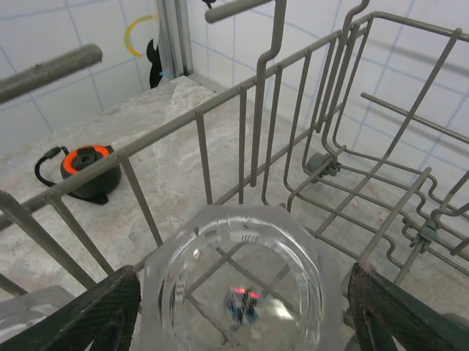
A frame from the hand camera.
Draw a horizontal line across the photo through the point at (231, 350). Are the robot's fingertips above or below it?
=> Above
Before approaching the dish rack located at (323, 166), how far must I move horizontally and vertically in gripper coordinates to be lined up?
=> Right 79 millimetres / down 41 millimetres
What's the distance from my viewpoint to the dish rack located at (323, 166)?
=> 278 millimetres
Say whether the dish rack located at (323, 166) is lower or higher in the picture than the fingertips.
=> Higher
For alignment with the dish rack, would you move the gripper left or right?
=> Right
